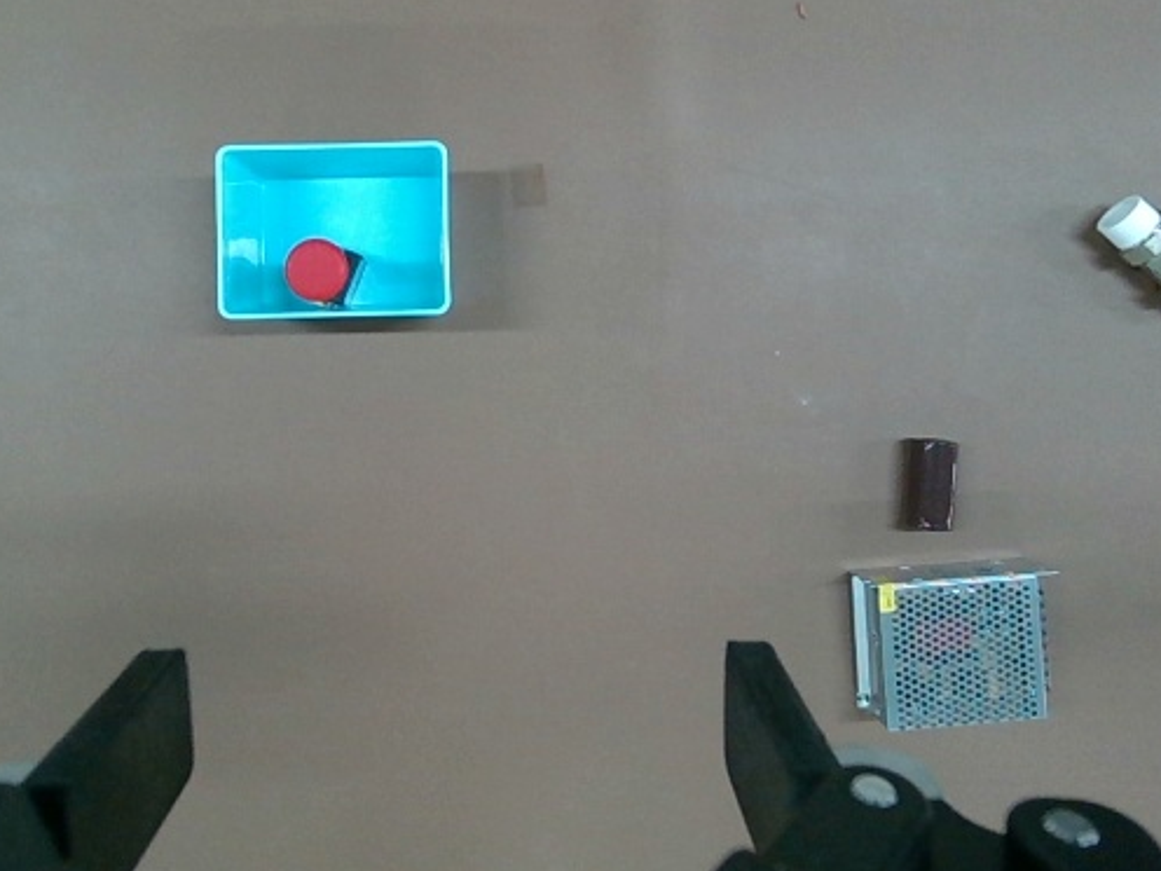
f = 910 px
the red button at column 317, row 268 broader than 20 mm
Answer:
yes
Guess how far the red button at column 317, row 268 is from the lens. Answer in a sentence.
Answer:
It's roughly 551 mm from the lens.
